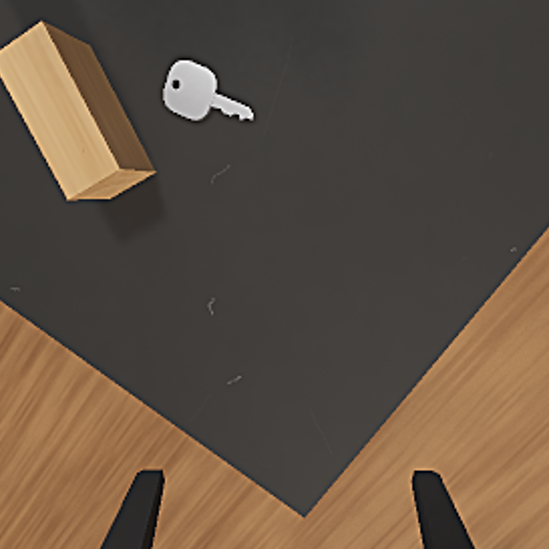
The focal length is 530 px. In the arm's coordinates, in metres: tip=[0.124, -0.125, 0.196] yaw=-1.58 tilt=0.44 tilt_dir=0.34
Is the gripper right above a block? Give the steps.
Block: at (73, 113)
Spot straight below the gripper: (330, 339)
Offset right in the picture ≈ -0.102 m
Offset up in the picture ≈ 0.098 m
Picture right, in the arm's axes = (cos(yaw), sin(yaw)) = (cos(-1.58), sin(-1.58)) = (-0.009, -1.000)
Picture up, in the arm's axes = (-sin(yaw), cos(yaw)) = (1.000, -0.009)
Move = offset right · picture right + offset up · picture up = -0.102 · (-0.009, -1.000) + 0.098 · (1.000, -0.009) = (0.099, 0.101) m
Target = tip + move = (0.124, -0.125) + (0.099, 0.101) = (0.223, -0.024) m
Length of the move = √(0.099² + 0.101²) = 0.141 m
Lined up (within 0.02 m)? 0.141 ≥ 0.02, so no
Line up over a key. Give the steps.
Key: at (198, 93)
Spot straight below the gripper: (330, 339)
Offset right in the picture ≈ -0.061 m
Offset up in the picture ≈ 0.110 m
Picture right, in the arm's axes = (cos(yaw), sin(yaw)) = (cos(-1.58), sin(-1.58)) = (-0.009, -1.000)
Picture up, in the arm's axes = (-sin(yaw), cos(yaw)) = (1.000, -0.009)
Move = offset right · picture right + offset up · picture up = -0.061 · (-0.009, -1.000) + 0.110 · (1.000, -0.009) = (0.111, 0.060) m
Target = tip + move = (0.124, -0.125) + (0.111, 0.060) = (0.235, -0.065) m
Length of the move = √(0.111² + 0.060²) = 0.126 m
Lined up before moving (within 0.02 m)? 0.126 ≥ 0.02, so no
